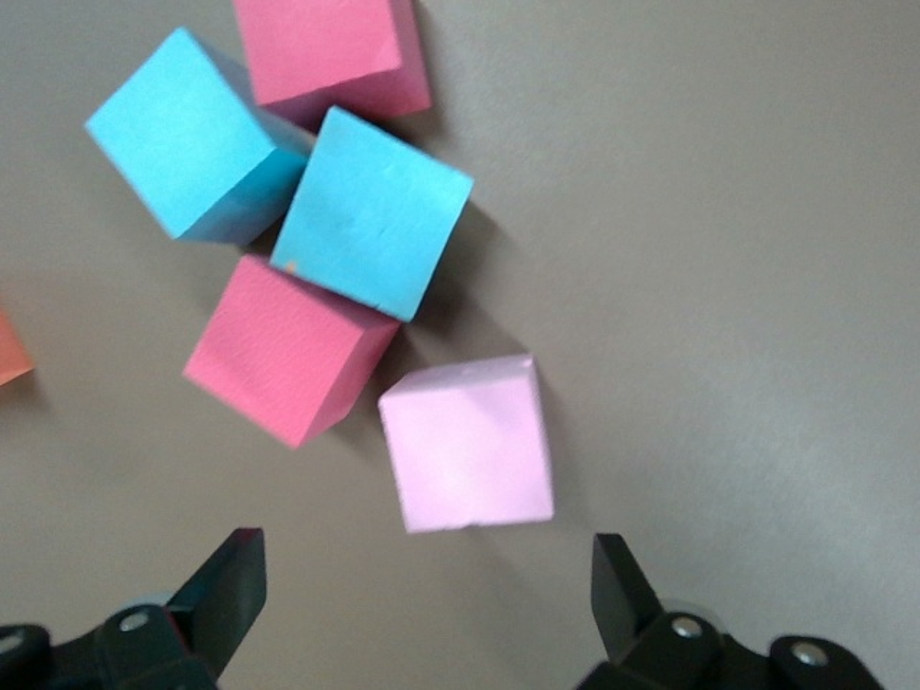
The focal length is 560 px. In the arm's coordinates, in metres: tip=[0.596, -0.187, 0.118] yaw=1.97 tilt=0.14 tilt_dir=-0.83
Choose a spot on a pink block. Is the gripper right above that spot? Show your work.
Pink block: at (470, 443)
Where the gripper would land: (459, 482)
Offset right in the image ≈ 0.005 m
Offset up in the image ≈ 0.016 m
Image right, in the arm's axes = (cos(yaw), sin(yaw)) = (cos(1.97), sin(1.97)) = (-0.389, 0.921)
Image up, in the arm's axes = (-sin(yaw), cos(yaw)) = (-0.921, -0.389)
Move = offset right × image right + offset up × image up = 0.005 × (-0.389, 0.921) + 0.016 × (-0.921, -0.389) = (-0.017, -0.002) m
New position = tip + move = (0.596, -0.187) + (-0.017, -0.002) = (0.579, -0.189) m
Length of the move = √((-0.017)² + (-0.002)²) = 0.017 m
Lined up (within 0.02 m)? 0.017 < 0.02, so yes
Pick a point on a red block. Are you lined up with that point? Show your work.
Red block: at (288, 352)
Where the gripper would land: (459, 482)
Offset right in the image ≈ -0.071 m
Offset up in the image ≈ 0.054 m
Image right, in the arm's axes = (cos(yaw), sin(yaw)) = (cos(1.97), sin(1.97)) = (-0.389, 0.921)
Image up, in the arm's axes = (-sin(yaw), cos(yaw)) = (-0.921, -0.389)
Move = offset right × image right + offset up × image up = -0.071 × (-0.389, 0.921) + 0.054 × (-0.921, -0.389) = (-0.022, -0.086) m
New position = tip + move = (0.596, -0.187) + (-0.022, -0.086) = (0.574, -0.273) m
Length of the move = √((-0.022)² + (-0.086)²) = 0.089 m
Lined up (within 0.02 m)? 0.089 ≥ 0.02, so no
